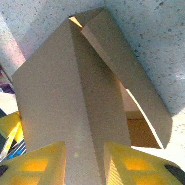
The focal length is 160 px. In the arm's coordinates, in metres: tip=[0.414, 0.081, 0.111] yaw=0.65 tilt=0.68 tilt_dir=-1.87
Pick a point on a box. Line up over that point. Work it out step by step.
Box: pixel (50, 86)
Spot straight below the gripper: (129, 80)
Error right in the image ≈ -0.066 m
Error up in the image ≈ -0.017 m
Image right, in the arm's axes = (cos(yaw), sin(yaw)) = (cos(0.65), sin(0.65)) = (0.796, 0.605)
Image up, in the arm's axes = (-sin(yaw), cos(yaw)) = (-0.605, 0.796)
Move = error right × image right + error up × image up = -0.066 × (0.796, 0.605) + (-0.017) × (-0.605, 0.796) = (-0.042, -0.053) m
New position = tip + move = (0.414, 0.081) + (-0.042, -0.053) = (0.372, 0.028) m
Length of the move = √((-0.042)² + (-0.053)²) = 0.068 m
Already lined up (within 0.02 m)? 0.068 ≥ 0.02, so no
